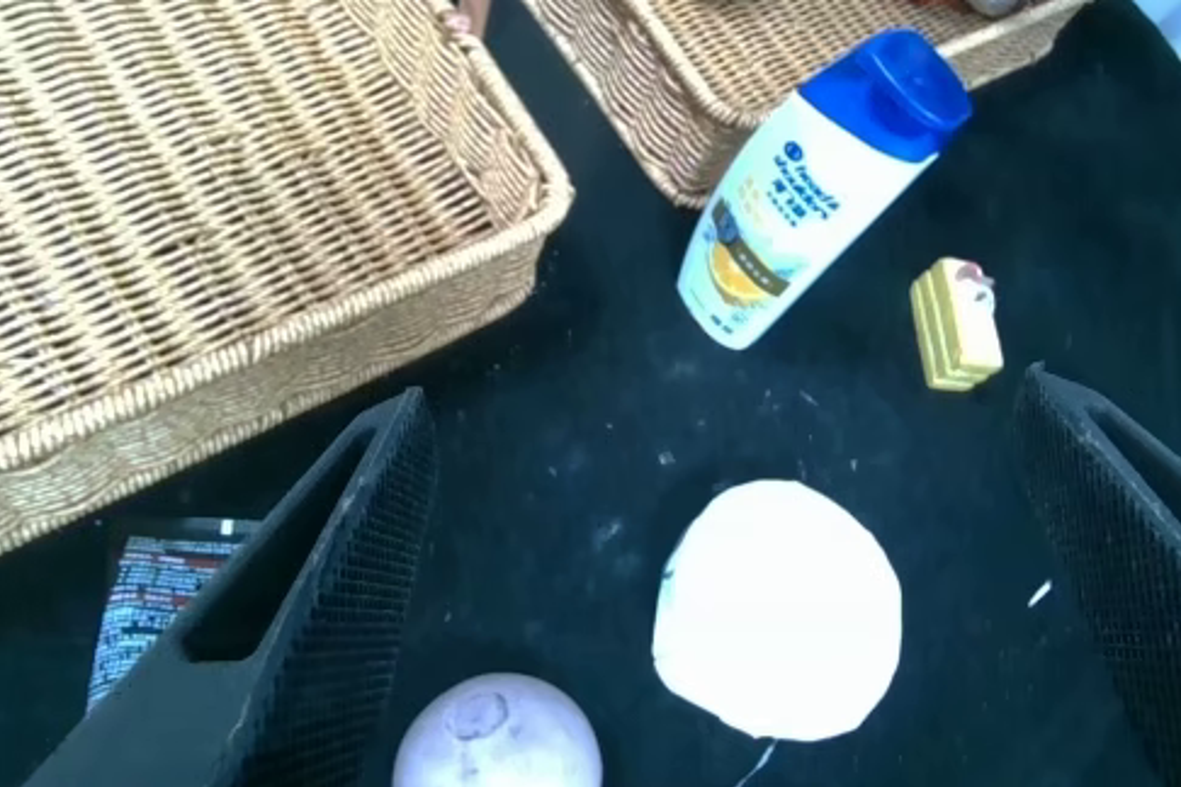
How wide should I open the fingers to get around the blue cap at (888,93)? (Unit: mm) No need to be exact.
about 46 mm
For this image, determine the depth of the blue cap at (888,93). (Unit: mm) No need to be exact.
about 263 mm
